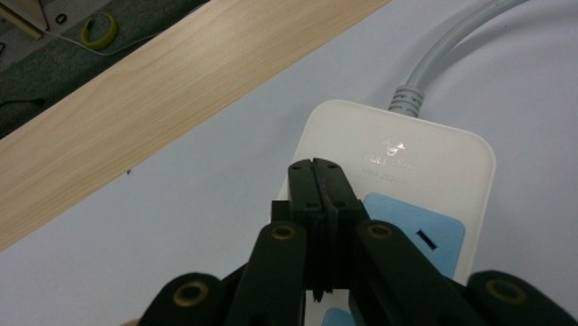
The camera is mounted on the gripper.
measured depth of point x=111, y=231: 16 cm
viewer distance to point x=30, y=213: 20 cm
line length point x=518, y=179 to point x=30, y=213: 29 cm
